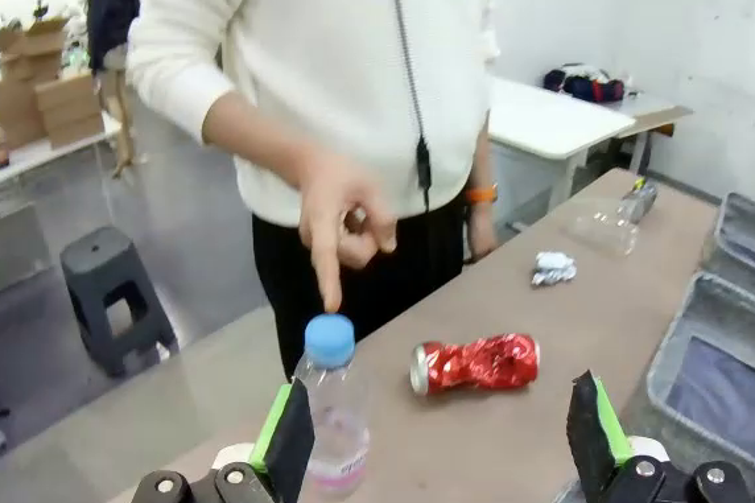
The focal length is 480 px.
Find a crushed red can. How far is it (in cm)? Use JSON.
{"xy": [503, 361], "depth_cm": 47.3}
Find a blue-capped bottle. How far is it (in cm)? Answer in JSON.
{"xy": [335, 384], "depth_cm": 30.9}
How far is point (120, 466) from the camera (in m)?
1.24
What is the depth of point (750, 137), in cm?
277.2
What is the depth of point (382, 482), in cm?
39.1
